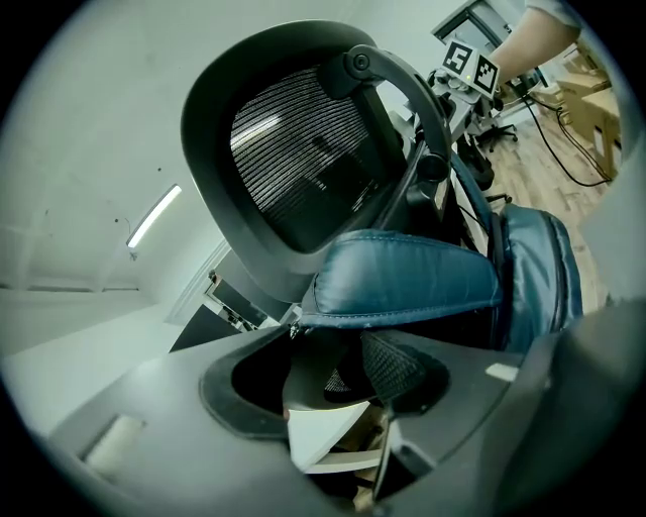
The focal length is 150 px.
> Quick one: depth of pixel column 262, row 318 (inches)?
33.6 inches.
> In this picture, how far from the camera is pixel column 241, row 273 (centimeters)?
47.9 centimeters.
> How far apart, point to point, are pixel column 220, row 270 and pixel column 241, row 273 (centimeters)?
7.6 centimeters.
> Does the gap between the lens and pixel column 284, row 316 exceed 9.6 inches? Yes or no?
Yes.
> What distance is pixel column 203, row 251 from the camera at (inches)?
103.4 inches.
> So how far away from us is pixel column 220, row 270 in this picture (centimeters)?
45.9 centimeters.
